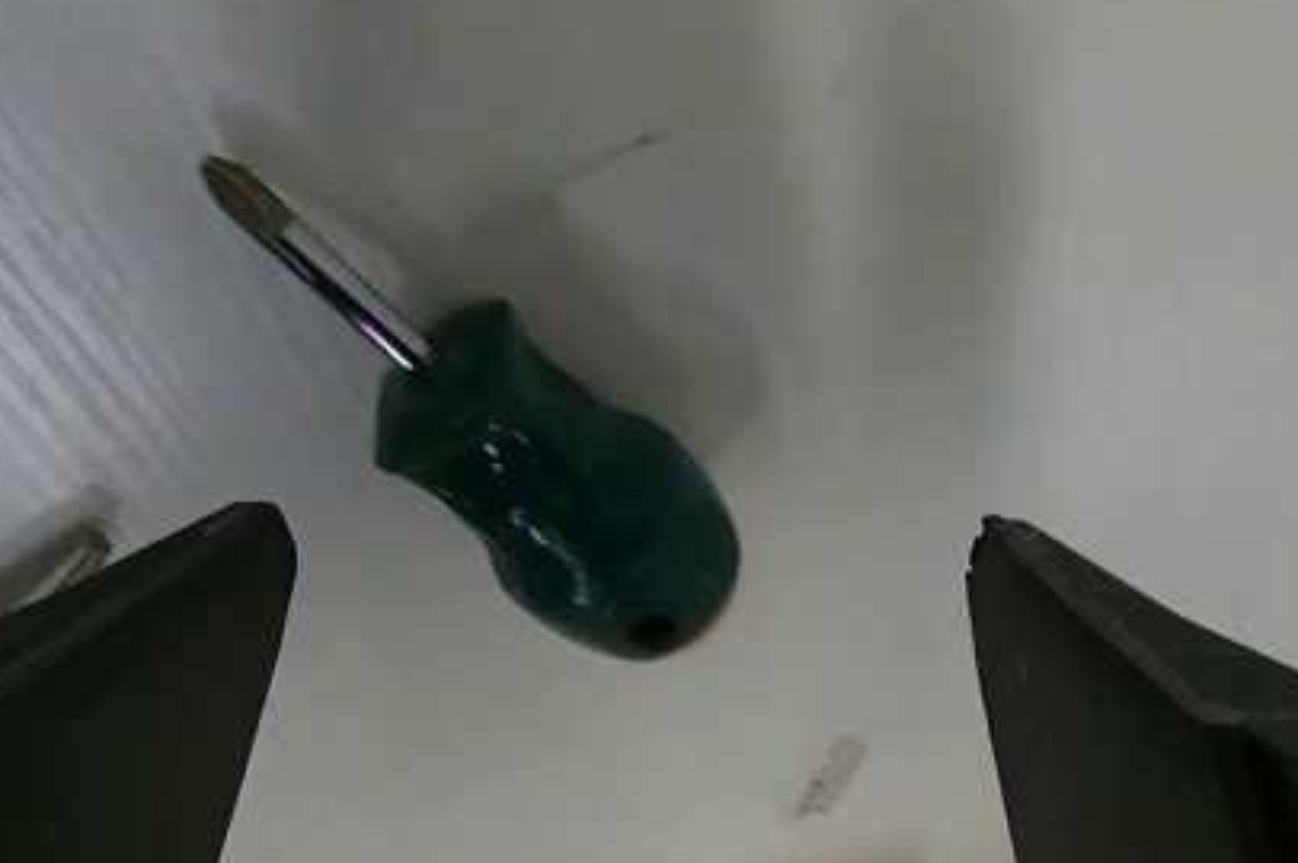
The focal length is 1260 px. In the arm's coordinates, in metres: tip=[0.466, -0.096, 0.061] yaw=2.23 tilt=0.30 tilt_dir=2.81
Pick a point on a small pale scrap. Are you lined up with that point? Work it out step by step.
Small pale scrap: at (848, 752)
Going straight down, the gripper lands at: (560, 351)
Gap right in the image ≈ 0.058 m
Gap up in the image ≈ -0.132 m
Image right, in the arm's axes = (cos(yaw), sin(yaw)) = (cos(2.23), sin(2.23)) = (-0.612, 0.790)
Image up, in the arm's axes = (-sin(yaw), cos(yaw)) = (-0.790, -0.612)
Move = gap right × image right + gap up × image up = 0.058 × (-0.612, 0.790) + (-0.132) × (-0.790, -0.612) = (0.069, 0.127) m
Goal = tip + move = (0.466, -0.096) + (0.069, 0.127) = (0.535, 0.031) m
Length of the move = √(0.069² + 0.127²) = 0.145 m
Lined up (within 0.02 m)? 0.145 ≥ 0.02, so no
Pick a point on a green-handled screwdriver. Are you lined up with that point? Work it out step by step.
Green-handled screwdriver: at (609, 532)
Going straight down, the gripper lands at: (560, 351)
Gap right in the image ≈ 0.002 m
Gap up in the image ≈ -0.020 m
Image right, in the arm's axes = (cos(yaw), sin(yaw)) = (cos(2.23), sin(2.23)) = (-0.612, 0.790)
Image up, in the arm's axes = (-sin(yaw), cos(yaw)) = (-0.790, -0.612)
Move = gap right × image right + gap up × image up = 0.002 × (-0.612, 0.790) + (-0.020) × (-0.790, -0.612) = (0.015, 0.014) m
Goal = tip + move = (0.466, -0.096) + (0.015, 0.014) = (0.481, -0.082) m
Length of the move = √(0.015² + 0.014²) = 0.021 m
Lined up (within 0.02 m)? 0.021 ≥ 0.02, so no
